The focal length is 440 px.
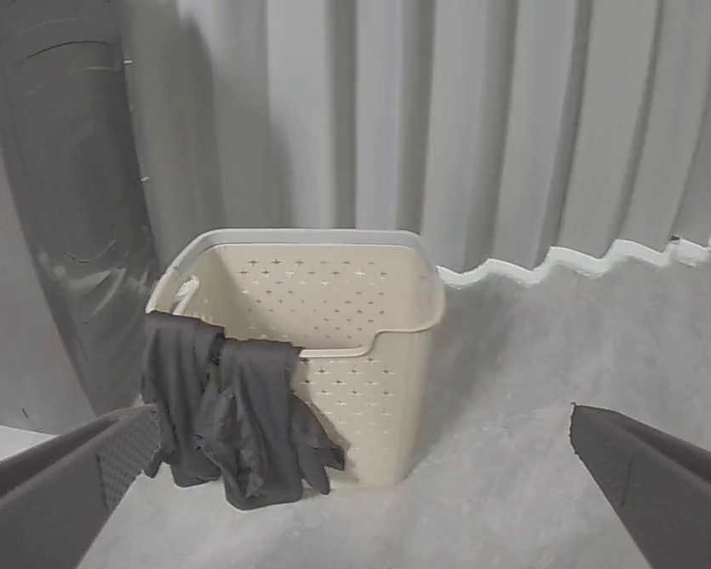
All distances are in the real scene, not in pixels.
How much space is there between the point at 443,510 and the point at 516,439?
0.663 ft

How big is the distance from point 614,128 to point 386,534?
1083 millimetres

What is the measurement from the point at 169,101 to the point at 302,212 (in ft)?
1.45

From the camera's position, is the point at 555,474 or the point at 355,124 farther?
the point at 355,124

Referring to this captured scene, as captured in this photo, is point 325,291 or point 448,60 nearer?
point 325,291

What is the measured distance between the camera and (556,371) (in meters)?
0.92

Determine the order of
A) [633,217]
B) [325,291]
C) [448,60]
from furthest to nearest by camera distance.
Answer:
[633,217] > [448,60] > [325,291]

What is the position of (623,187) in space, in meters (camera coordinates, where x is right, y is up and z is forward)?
(0.762, 0.247, 1.110)

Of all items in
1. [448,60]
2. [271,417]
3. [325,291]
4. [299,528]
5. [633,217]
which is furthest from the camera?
[633,217]

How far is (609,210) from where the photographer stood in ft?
3.77

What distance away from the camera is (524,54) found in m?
0.93

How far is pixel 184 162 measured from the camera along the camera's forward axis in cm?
105.3

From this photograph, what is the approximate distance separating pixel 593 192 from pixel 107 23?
4.120 feet

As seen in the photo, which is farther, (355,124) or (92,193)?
(355,124)

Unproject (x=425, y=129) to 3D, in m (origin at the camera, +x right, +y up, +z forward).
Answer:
(0.174, 0.378, 1.028)

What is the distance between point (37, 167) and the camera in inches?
20.35

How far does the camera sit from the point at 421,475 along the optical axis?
0.74 m

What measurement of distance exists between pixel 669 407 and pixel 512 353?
1.180ft

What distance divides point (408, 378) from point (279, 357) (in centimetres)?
16.5

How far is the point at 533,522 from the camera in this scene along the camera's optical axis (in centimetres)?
65.2

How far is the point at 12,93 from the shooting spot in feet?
1.45

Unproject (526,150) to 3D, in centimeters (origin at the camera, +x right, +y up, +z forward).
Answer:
(44.6, 33.4, 105.4)

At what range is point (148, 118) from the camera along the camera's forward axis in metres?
0.93
